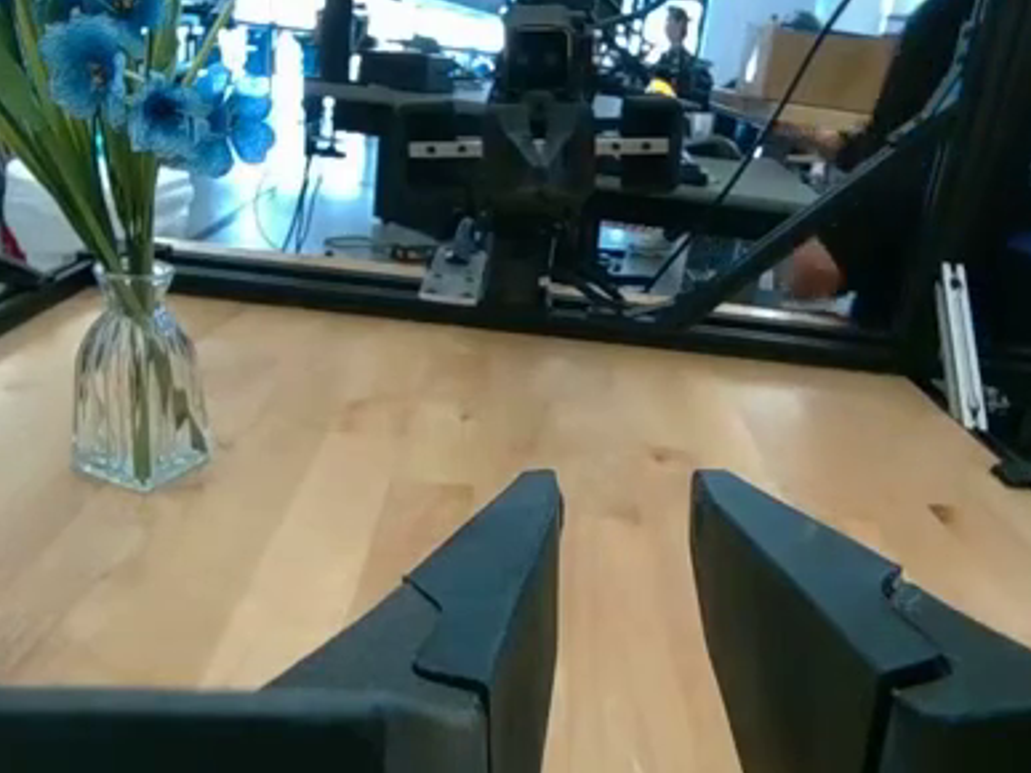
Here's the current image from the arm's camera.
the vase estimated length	11.3 centimeters.
